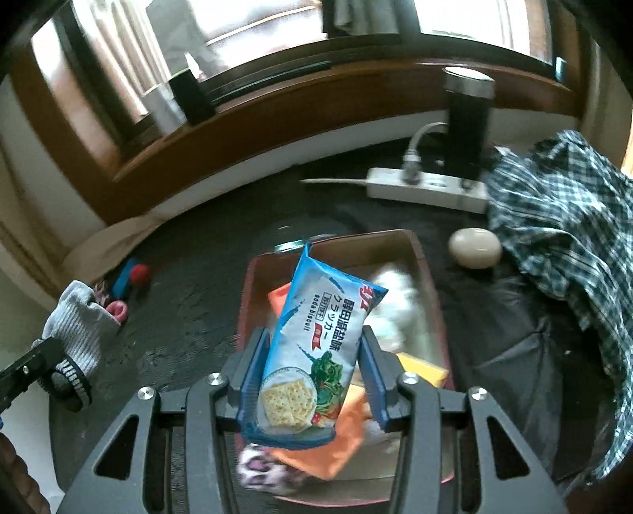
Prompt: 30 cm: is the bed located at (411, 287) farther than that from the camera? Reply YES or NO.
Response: not found

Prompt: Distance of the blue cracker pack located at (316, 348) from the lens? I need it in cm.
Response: 10.0 cm

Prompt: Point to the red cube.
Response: not visible

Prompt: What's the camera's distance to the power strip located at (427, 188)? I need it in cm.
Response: 30.4 cm

